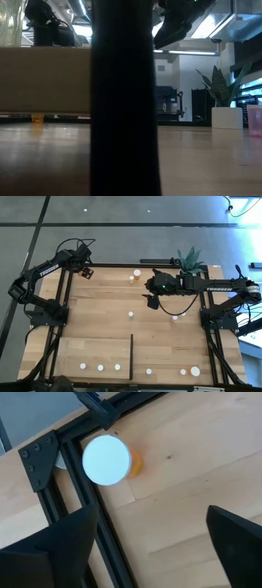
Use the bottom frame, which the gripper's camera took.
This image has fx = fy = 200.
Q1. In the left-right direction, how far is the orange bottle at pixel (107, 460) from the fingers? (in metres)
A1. left by 0.035 meters

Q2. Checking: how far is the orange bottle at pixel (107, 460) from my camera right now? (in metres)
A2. ~0.180 meters

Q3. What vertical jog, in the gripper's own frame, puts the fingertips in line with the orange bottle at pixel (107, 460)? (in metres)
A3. up by 0.011 meters

